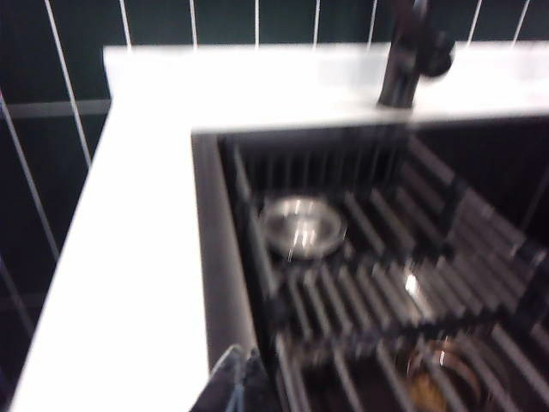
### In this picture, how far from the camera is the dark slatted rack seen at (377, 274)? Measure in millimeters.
roughly 345 mm

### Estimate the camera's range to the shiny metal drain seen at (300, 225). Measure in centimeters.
roughly 37.4 cm

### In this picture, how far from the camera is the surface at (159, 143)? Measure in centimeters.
roughly 39.6 cm

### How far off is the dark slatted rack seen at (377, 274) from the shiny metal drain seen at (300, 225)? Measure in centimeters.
roughly 8.4 cm

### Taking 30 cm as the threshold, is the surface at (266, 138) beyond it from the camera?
yes

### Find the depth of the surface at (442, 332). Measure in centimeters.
roughly 29.4 cm

